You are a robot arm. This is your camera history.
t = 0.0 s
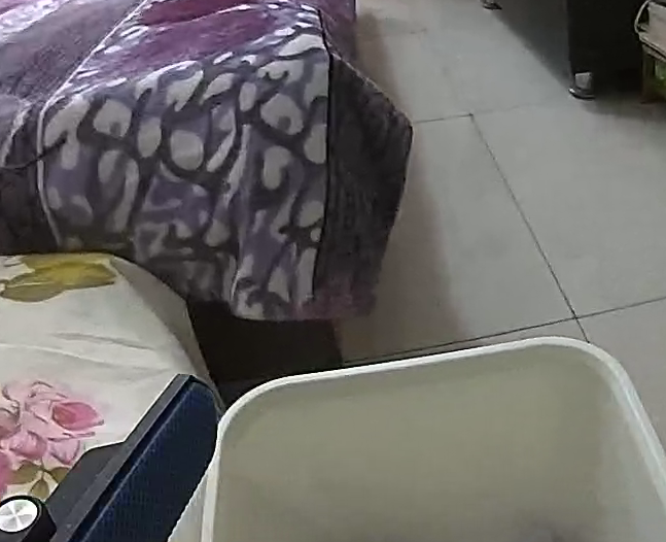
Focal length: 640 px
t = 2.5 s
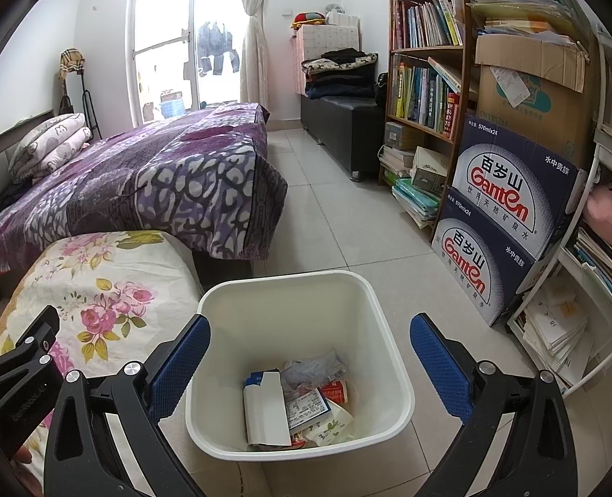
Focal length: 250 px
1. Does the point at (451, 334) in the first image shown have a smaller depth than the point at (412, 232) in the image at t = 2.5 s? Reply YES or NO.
YES
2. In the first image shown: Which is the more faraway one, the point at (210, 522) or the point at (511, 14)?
the point at (511, 14)
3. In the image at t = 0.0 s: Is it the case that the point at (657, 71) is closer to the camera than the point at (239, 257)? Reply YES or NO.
NO
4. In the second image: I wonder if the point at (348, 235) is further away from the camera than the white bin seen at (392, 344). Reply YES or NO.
YES
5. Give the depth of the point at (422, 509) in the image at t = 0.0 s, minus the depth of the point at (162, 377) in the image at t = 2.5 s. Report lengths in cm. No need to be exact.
34 cm
